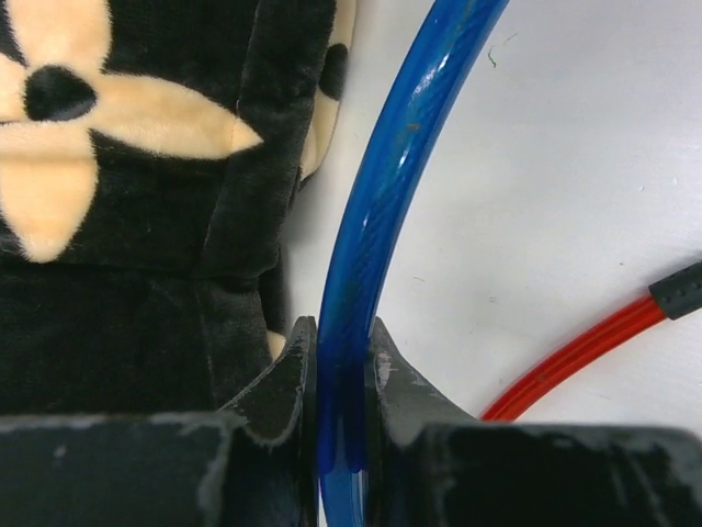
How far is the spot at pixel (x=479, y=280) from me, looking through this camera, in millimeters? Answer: 253
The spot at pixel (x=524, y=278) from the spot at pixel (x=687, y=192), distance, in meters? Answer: 0.078
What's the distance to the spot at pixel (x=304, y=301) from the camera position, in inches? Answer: 12.7
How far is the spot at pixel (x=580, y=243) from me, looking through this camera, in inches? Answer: 8.8
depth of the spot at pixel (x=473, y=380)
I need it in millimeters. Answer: 257
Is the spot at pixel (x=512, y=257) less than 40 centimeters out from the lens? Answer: Yes.
